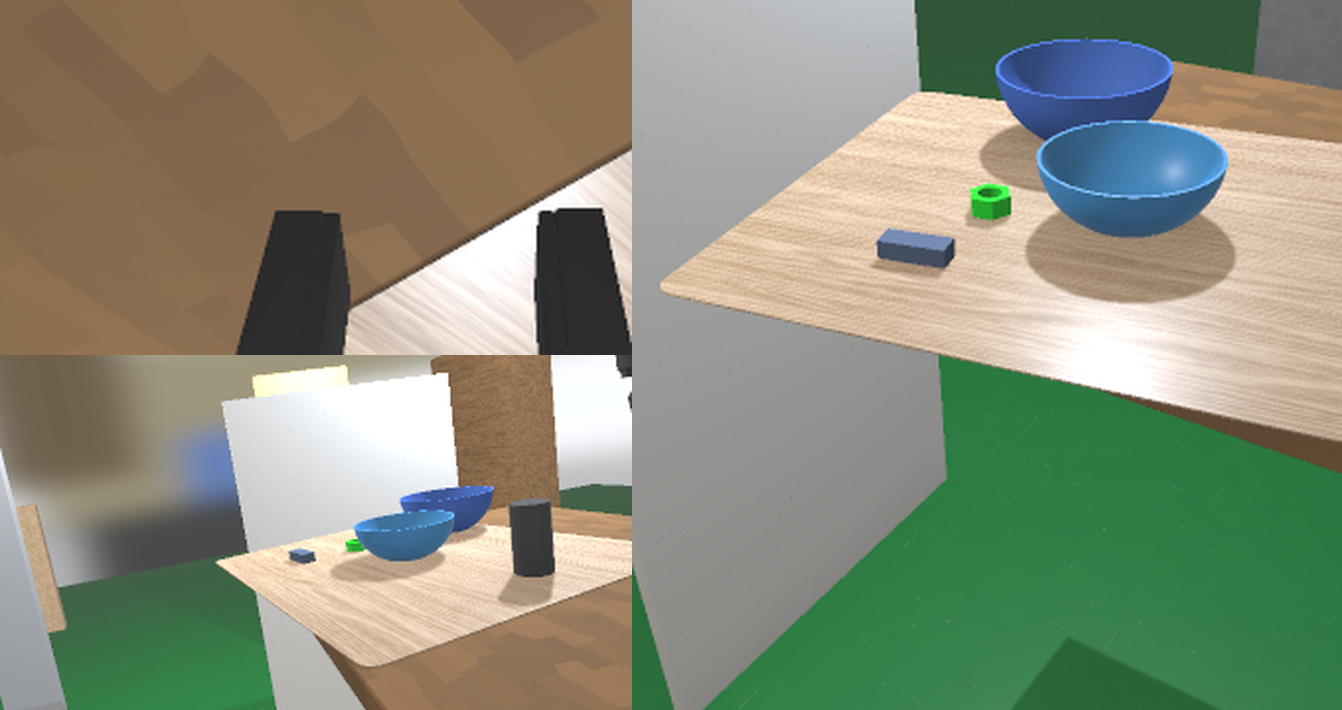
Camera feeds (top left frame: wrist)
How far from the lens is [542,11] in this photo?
0.685 feet

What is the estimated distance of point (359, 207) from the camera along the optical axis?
0.863ft

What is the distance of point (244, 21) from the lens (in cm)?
22.5

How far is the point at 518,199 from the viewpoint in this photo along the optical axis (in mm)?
251

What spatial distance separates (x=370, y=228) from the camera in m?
0.268
